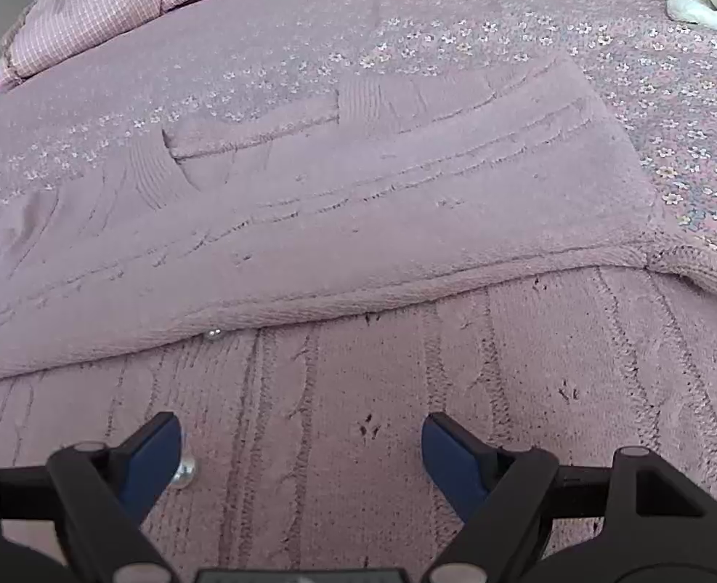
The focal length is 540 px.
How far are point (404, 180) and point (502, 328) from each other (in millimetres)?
106

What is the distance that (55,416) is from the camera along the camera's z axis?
0.201m

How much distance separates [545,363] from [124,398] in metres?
0.159

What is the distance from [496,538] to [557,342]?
0.120 metres

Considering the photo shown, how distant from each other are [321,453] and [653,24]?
0.398 m

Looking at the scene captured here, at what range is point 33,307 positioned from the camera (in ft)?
0.858

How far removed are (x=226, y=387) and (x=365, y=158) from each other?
153 mm

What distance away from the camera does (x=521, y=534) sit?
0.067 metres

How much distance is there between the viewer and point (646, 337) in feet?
0.543

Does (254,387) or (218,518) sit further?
(254,387)

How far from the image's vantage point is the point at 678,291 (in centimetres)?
17.3

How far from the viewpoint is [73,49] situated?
84.9 centimetres

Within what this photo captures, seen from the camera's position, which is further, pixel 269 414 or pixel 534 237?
pixel 534 237

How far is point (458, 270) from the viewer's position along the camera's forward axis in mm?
209

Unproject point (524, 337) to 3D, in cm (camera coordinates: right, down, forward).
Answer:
(5.7, 1.6, 18.0)

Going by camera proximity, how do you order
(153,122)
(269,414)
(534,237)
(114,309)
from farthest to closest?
(153,122), (114,309), (534,237), (269,414)

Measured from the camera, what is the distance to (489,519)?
7.1 cm

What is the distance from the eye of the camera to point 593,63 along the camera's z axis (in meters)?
0.319

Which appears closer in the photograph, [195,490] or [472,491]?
[472,491]

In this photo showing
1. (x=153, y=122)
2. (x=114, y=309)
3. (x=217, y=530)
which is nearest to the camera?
(x=217, y=530)

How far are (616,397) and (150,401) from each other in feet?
0.548

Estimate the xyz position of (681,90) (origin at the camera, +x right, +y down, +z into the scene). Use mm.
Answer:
(203, -122, 276)

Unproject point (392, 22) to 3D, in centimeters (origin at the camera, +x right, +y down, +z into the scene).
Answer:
(3.7, -25.3, 46.8)
